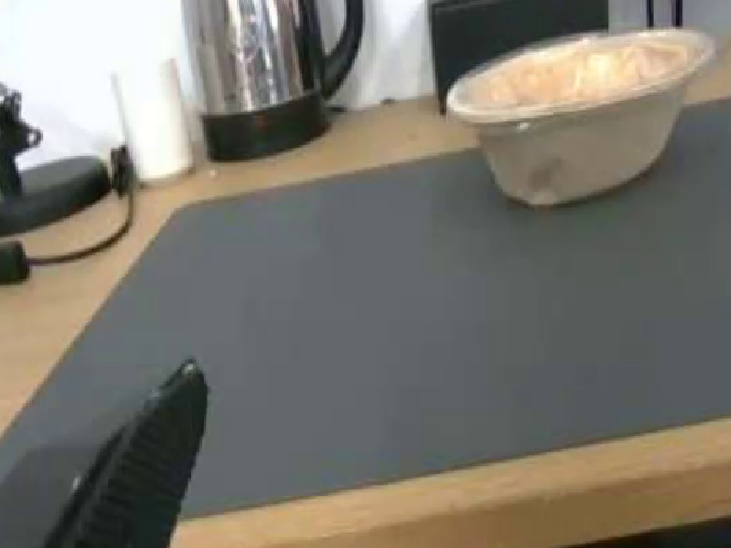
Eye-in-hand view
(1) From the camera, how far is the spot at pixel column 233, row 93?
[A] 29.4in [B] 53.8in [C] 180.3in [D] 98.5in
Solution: [A]
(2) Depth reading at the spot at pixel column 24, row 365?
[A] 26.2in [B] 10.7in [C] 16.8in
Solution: [C]
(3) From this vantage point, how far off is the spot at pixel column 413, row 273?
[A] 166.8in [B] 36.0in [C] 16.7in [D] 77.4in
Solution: [C]
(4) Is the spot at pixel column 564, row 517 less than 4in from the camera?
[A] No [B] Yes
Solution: [A]
